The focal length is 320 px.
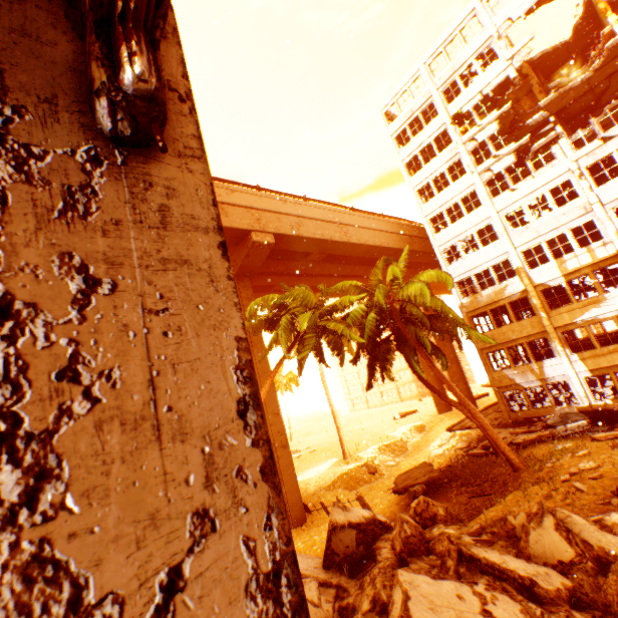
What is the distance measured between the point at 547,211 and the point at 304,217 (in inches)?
817

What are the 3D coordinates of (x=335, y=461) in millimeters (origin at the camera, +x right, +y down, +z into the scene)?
(2242, 13031, 27316)

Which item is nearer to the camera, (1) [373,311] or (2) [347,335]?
(2) [347,335]

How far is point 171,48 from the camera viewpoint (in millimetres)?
1324

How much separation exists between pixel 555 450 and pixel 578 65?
3451cm

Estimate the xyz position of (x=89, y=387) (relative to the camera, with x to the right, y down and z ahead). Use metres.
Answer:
(-0.51, 0.18, 0.74)

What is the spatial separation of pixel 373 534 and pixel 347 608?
6.80 ft

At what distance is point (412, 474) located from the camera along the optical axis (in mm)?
19708

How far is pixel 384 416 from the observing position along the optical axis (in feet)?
186

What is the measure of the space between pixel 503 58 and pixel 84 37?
31470 millimetres

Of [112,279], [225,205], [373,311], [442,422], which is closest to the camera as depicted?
[112,279]

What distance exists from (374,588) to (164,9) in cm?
752

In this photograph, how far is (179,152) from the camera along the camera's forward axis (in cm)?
115

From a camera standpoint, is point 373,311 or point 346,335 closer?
point 346,335

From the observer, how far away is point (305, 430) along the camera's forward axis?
63.2 m

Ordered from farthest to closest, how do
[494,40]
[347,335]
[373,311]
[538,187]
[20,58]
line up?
[494,40]
[538,187]
[373,311]
[347,335]
[20,58]

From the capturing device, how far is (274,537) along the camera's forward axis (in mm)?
849

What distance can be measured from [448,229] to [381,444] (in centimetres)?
1983

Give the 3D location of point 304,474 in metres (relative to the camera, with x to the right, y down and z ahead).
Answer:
(-0.39, 13.51, 26.22)

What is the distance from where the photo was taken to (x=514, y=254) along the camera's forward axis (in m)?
23.0

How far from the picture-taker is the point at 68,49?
1038 millimetres

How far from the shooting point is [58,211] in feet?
2.75

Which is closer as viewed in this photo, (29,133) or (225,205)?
(29,133)
